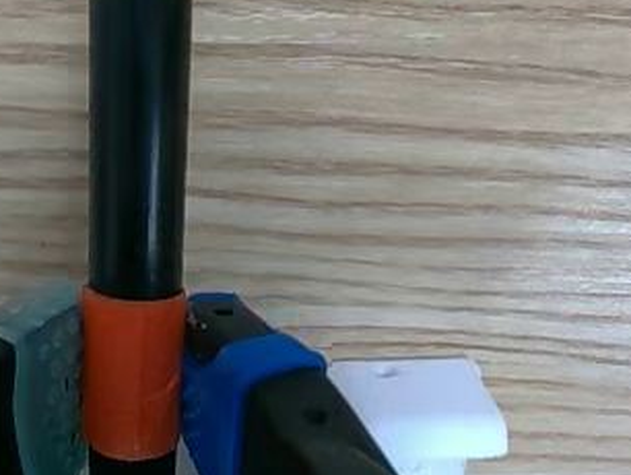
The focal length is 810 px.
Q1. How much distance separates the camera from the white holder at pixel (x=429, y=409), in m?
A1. The camera is separated from the white holder at pixel (x=429, y=409) by 0.126 m.

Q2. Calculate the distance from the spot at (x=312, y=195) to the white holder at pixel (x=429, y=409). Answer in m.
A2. The distance of the spot at (x=312, y=195) from the white holder at pixel (x=429, y=409) is about 0.038 m.

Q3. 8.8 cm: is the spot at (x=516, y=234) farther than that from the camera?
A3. yes

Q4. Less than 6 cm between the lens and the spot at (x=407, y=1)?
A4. no

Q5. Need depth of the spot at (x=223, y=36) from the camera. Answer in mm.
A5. The estimated depth of the spot at (x=223, y=36) from the camera is 117 mm.

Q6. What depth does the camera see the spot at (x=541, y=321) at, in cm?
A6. Measured from the camera, the spot at (x=541, y=321) is 14.1 cm away.

